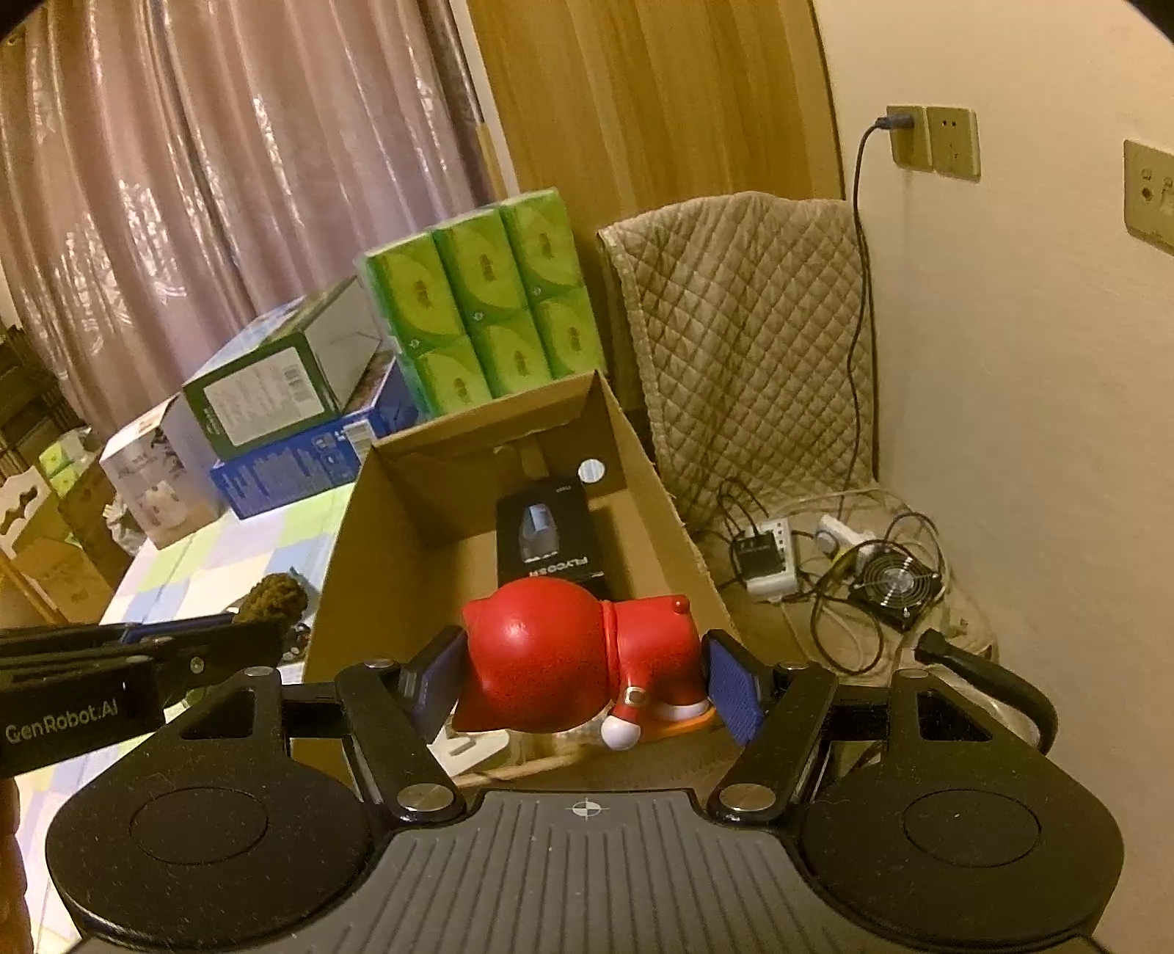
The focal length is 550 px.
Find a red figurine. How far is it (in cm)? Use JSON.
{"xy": [552, 654], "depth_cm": 12.1}
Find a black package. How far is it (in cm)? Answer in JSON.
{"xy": [544, 521], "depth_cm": 44.9}
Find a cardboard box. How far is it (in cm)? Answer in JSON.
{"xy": [156, 461], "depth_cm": 62.2}
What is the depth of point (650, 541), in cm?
46.1
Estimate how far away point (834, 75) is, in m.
0.577
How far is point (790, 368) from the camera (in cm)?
80.1
